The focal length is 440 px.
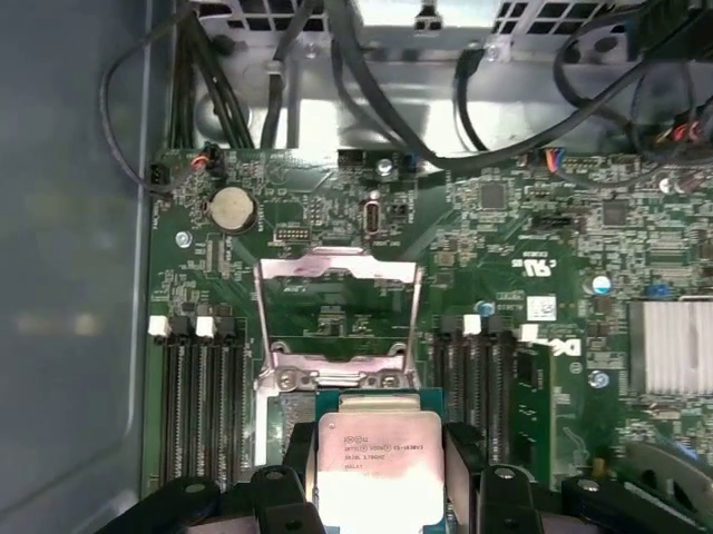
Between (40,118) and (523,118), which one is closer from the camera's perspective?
(40,118)

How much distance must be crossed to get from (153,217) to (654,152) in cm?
23.5

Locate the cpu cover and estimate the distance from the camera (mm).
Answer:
[339,267], 206 mm

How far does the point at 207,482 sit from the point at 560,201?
18.8 centimetres

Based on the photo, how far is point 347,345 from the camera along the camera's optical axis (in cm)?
20.5

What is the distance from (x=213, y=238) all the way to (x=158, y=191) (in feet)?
0.103

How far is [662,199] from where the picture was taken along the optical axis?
8.23 inches

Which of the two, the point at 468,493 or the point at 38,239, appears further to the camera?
the point at 38,239

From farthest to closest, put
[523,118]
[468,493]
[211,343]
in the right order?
[523,118], [211,343], [468,493]

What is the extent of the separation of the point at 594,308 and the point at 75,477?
226 millimetres

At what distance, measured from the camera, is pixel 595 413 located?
0.202 metres

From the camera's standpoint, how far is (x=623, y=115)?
21.1 centimetres

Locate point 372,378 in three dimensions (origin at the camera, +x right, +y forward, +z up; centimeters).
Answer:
(0.8, 19.8, -4.8)

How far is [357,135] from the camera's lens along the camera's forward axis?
0.739 feet

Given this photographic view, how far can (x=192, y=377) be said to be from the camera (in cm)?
20.1

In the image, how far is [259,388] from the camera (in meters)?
0.202

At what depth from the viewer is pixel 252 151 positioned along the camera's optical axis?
0.695 ft

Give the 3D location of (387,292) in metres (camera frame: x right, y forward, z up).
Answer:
(0.016, 0.207, -0.009)

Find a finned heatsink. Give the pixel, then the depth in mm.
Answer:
(668,345), 194 mm
